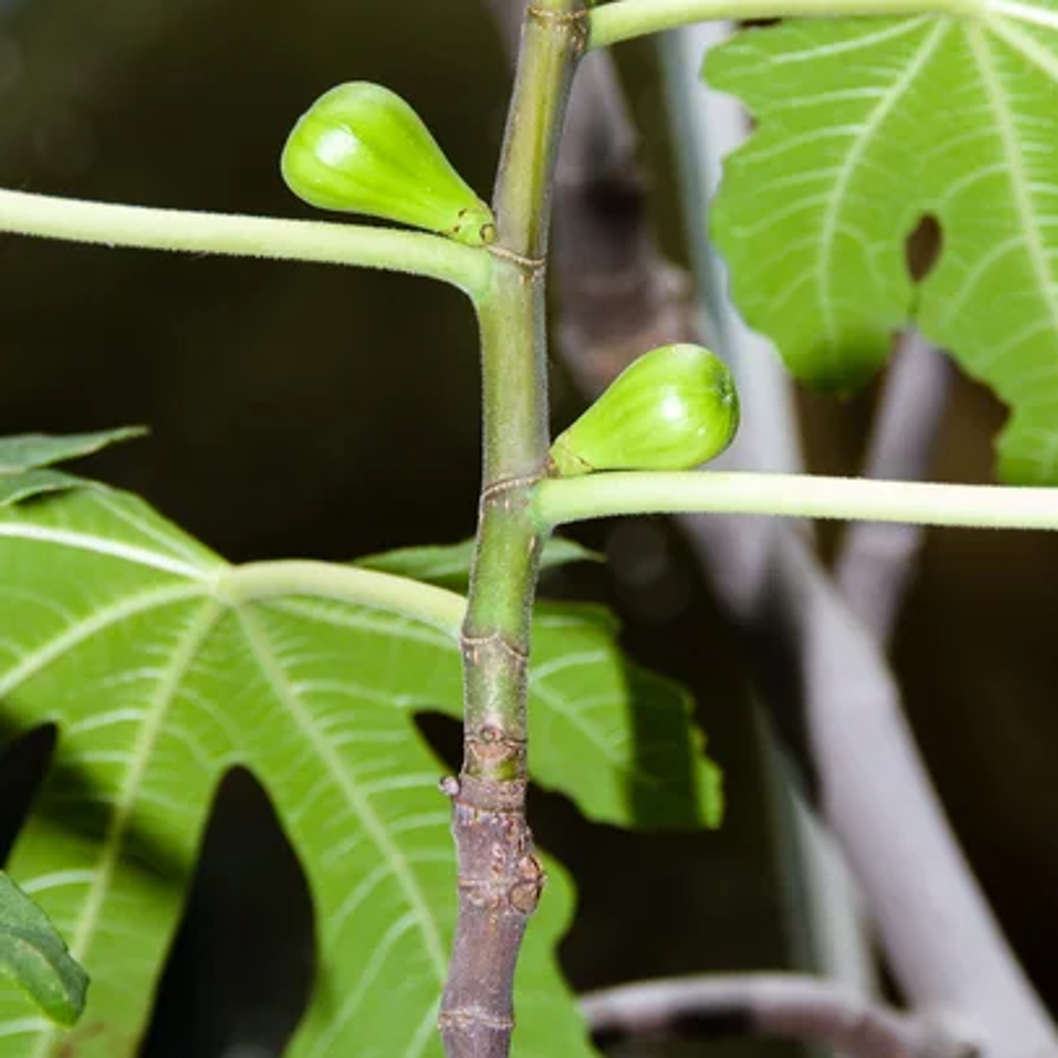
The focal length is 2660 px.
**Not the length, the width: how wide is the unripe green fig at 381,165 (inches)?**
around 0.6 in

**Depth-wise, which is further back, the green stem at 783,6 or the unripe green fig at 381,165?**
the green stem

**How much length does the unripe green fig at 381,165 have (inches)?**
around 1.2 in

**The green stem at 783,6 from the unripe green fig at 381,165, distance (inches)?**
around 3.3 in

